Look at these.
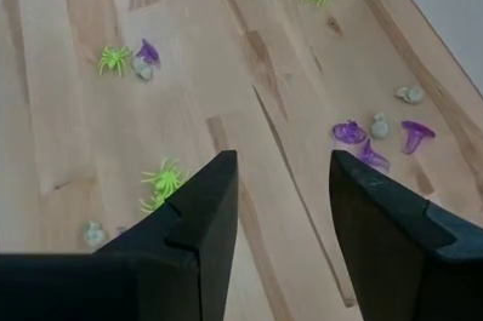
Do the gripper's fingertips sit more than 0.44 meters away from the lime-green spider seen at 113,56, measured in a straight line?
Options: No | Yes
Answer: No
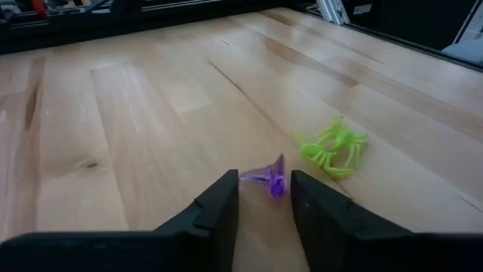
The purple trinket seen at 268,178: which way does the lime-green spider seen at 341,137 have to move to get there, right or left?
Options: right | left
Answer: left
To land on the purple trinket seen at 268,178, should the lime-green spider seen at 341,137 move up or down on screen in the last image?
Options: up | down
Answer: down
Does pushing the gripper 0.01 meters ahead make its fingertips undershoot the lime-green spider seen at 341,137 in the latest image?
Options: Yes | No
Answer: Yes
